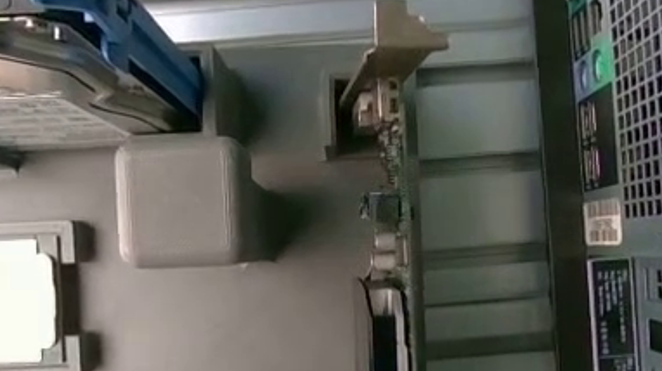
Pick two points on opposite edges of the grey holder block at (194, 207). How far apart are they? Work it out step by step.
Real size ≈ 2.9 cm
Edges: (192, 136), (197, 265)
Size in the image = √((197 − 192)² + (265 − 136)²) = 129 px
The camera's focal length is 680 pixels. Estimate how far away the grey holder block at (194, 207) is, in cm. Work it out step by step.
Distance from the camera = focal length × real size / size in the image = 680 × 2.9 / 129 = 15.3 cm
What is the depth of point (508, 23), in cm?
29.4
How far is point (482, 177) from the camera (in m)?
0.297
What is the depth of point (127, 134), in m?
0.250
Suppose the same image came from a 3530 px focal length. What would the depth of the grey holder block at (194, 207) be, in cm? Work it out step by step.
Distance from the camera = focal length × real size / size in the image = 3530 × 2.9 / 129 = 79.4 cm
